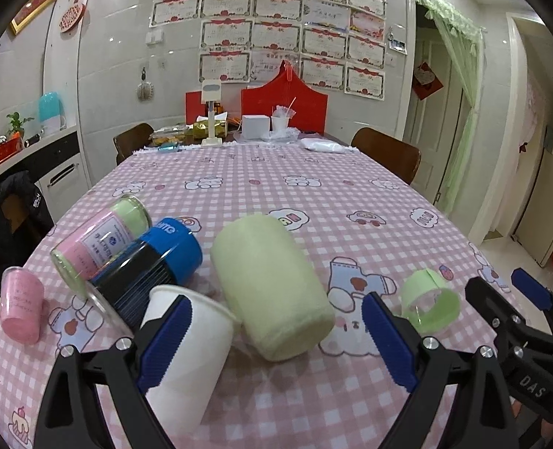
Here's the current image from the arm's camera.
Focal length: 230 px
Input: Which object lies further away from the lens, the surface at (359, 186) or the surface at (412, 159)?
Output: surface at (412, 159)
Input: Which object lies further away from the lens, the surface at (447, 161) or the surface at (454, 311)?
Output: surface at (447, 161)
Input: Which object lies further away from the lens, the surface at (266, 236) or the surface at (342, 255)?
Output: surface at (342, 255)
